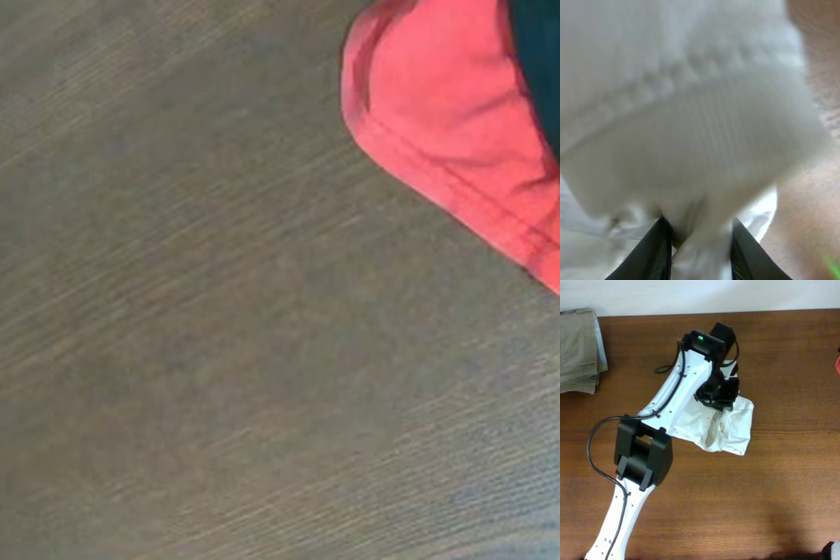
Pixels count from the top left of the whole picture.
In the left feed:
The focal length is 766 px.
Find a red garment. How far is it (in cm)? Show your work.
Pixel: (464, 116)
Edge pixels: (372, 156), (532, 113)
Span in the image = √((532 − 372)² + (156 − 113)²) = 166 px
Physical span ≈ 6.8 cm
Depth = focal length × physical span ÷ span in the image = 766 × 6.8 ÷ 166 = 31.4 cm
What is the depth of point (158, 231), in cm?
36.8
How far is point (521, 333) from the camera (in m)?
0.326
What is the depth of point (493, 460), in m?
0.329
